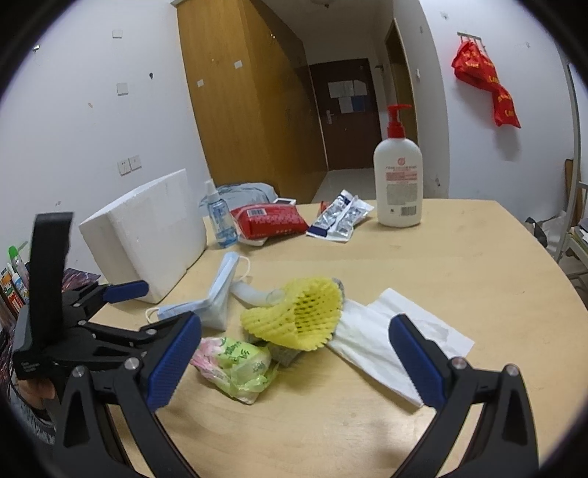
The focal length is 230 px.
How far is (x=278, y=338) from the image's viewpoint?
0.499 feet

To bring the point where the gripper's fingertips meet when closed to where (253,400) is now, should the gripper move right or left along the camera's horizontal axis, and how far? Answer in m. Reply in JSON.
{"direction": "left", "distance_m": 0.035}

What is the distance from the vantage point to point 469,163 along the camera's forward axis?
1.085 meters

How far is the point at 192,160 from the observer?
1545mm

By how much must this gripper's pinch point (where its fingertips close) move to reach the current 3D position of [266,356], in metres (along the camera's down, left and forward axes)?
(0.053, 0.025, 0.046)

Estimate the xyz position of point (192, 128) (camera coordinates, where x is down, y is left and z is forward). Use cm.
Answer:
(-98.4, 83.1, 149.2)

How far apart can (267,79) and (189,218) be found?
175.4cm

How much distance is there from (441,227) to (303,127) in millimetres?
2612

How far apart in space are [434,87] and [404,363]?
5.778 ft

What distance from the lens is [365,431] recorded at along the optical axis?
118 millimetres

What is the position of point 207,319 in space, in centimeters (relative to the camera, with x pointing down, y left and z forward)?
(7.4, 9.3, 22.0)

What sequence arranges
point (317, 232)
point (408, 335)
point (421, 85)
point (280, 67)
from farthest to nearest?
point (280, 67) > point (421, 85) > point (317, 232) > point (408, 335)

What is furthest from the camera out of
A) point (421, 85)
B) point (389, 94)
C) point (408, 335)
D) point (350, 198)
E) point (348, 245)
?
point (389, 94)

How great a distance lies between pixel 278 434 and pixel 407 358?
4.75 inches

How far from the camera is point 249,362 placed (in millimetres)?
159

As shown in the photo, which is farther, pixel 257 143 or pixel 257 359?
pixel 257 143

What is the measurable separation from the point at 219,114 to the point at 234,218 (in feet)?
5.025

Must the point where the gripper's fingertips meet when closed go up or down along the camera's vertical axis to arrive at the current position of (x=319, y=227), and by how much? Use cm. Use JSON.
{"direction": "up", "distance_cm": 7.4}

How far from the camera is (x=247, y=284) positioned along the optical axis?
0.302 metres

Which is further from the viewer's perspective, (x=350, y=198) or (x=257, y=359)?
(x=350, y=198)

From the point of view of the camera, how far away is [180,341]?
0.084m

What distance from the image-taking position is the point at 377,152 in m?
0.304

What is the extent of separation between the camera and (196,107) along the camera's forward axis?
1446 mm

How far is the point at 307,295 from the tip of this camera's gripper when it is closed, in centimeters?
2.6

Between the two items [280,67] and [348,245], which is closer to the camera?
[348,245]

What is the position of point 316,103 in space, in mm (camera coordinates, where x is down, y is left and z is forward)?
(-2543, -373, 3310)

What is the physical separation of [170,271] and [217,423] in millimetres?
254
